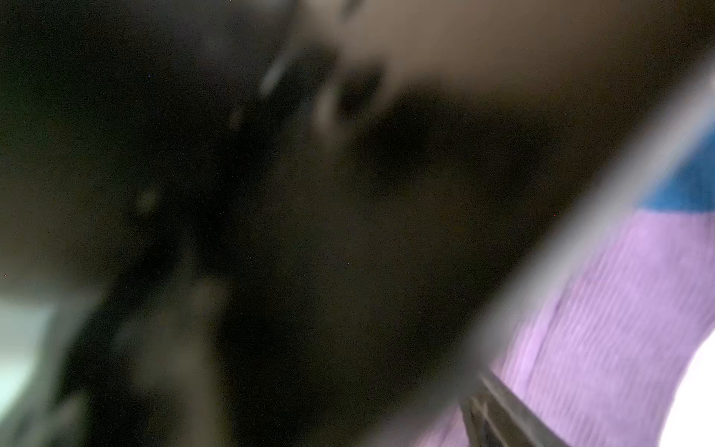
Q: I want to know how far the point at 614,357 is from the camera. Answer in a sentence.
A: The point at 614,357 lies at roughly 0.096 metres from the camera.
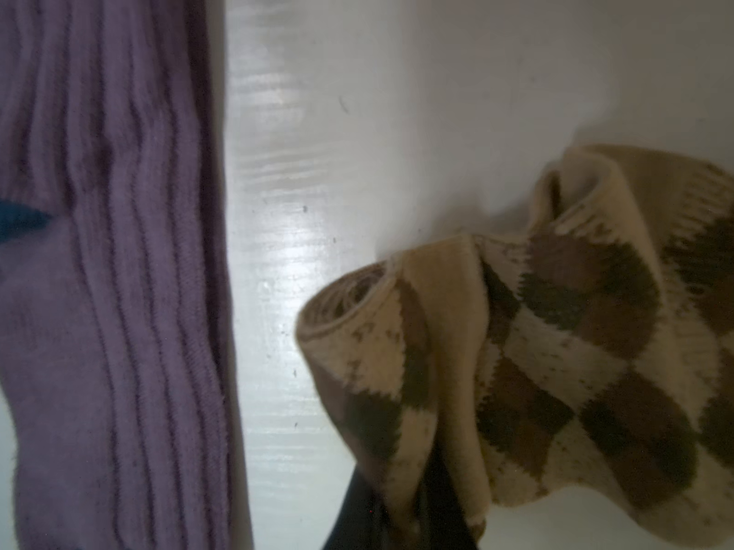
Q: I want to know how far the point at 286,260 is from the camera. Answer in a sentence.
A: The point at 286,260 lies at roughly 0.104 metres from the camera.
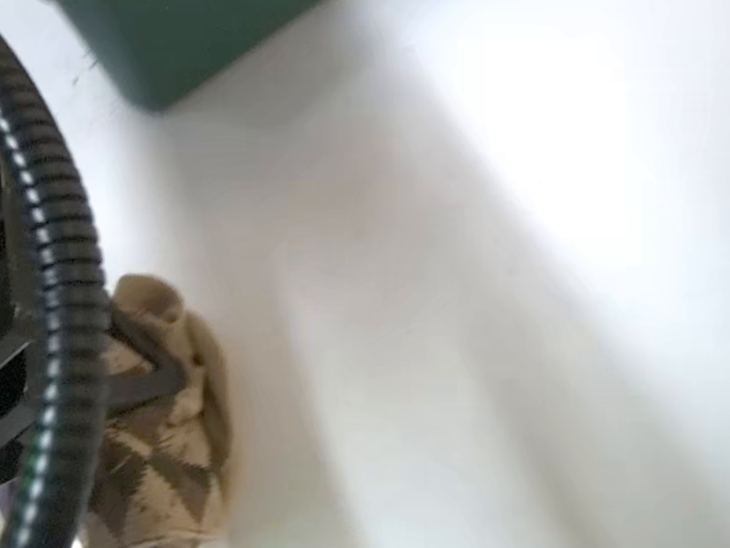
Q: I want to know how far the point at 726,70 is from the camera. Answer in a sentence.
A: The point at 726,70 lies at roughly 0.302 metres from the camera.
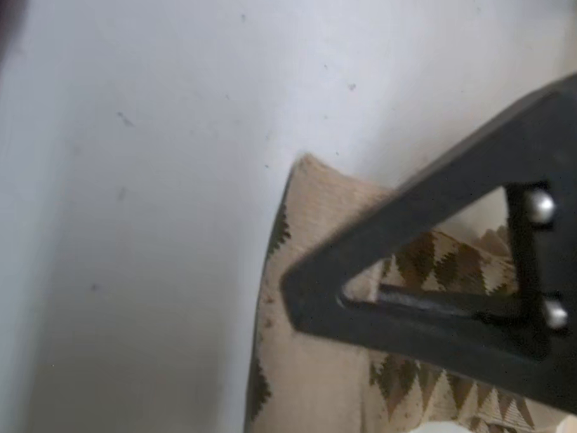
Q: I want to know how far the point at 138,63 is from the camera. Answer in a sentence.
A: The point at 138,63 lies at roughly 0.091 metres from the camera.
